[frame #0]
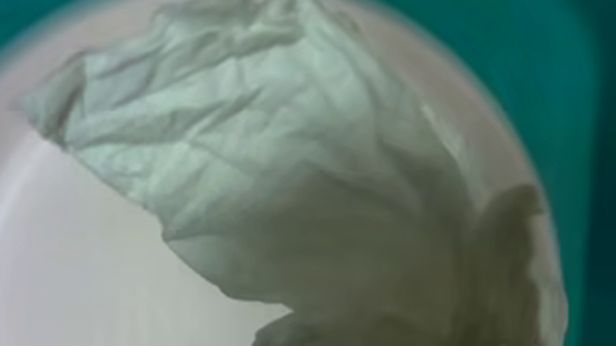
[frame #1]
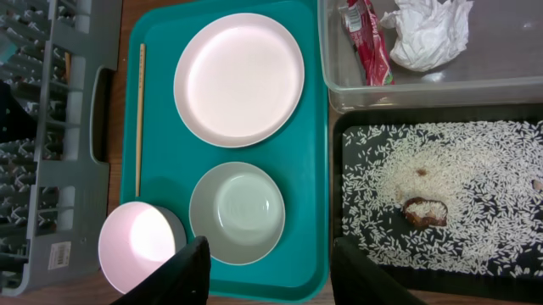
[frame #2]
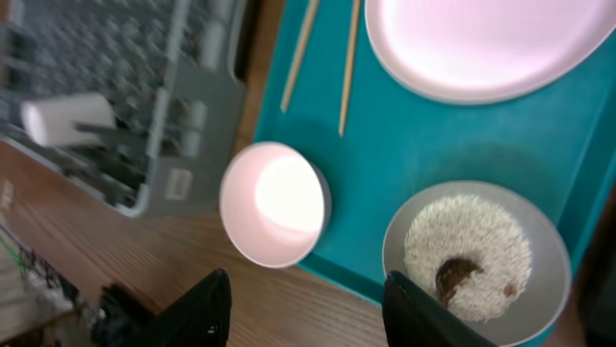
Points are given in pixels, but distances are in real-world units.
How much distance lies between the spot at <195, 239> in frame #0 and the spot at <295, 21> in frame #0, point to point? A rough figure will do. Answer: approximately 66 mm
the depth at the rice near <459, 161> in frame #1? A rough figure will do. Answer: approximately 307 mm
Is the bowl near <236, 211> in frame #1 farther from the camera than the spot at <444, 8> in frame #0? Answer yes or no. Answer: yes
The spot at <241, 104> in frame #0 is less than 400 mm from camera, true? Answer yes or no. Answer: yes
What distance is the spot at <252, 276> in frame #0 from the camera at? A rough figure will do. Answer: approximately 167 mm
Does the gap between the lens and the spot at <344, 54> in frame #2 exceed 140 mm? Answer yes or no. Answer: yes
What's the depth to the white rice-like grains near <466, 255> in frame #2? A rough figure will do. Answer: approximately 252 mm
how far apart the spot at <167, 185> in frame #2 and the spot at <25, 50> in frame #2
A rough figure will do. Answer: approximately 472 mm
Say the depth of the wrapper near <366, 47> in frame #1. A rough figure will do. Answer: approximately 332 mm
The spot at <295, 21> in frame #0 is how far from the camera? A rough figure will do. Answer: approximately 169 mm
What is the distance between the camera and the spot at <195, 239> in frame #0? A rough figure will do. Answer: approximately 171 mm
